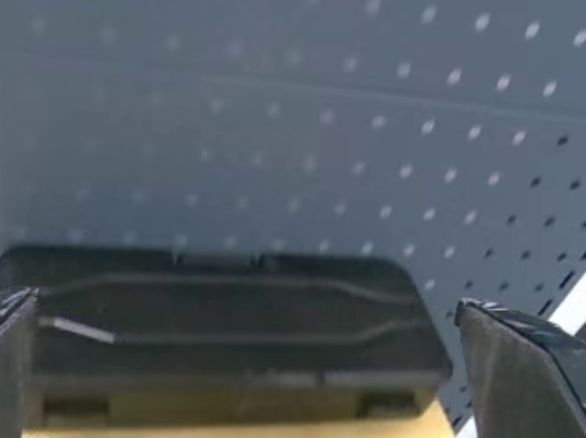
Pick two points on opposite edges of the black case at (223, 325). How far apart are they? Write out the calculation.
True size ~ 8.0 cm
Edges: (223, 257), (223, 422)
Size in pixels = 422 - 257 = 165 px
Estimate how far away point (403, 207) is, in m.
0.366
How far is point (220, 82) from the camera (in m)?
0.297
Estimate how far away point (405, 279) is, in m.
0.378
